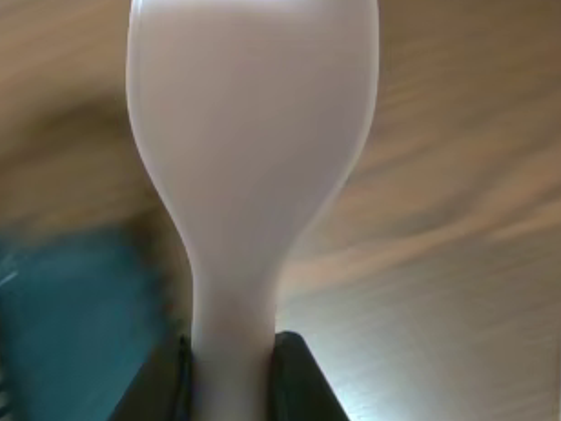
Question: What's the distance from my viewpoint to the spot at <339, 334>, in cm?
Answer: 31.1 centimeters from the camera.

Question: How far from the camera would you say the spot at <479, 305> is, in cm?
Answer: Its depth is about 30.4 centimeters.

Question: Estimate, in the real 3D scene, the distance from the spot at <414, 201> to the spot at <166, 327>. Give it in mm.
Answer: Approximately 144 millimeters.

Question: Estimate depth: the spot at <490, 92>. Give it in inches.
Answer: I'd estimate 11.6 inches.

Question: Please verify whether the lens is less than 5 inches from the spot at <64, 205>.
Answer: No

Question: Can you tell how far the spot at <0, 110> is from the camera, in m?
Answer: The depth is 0.318 meters.

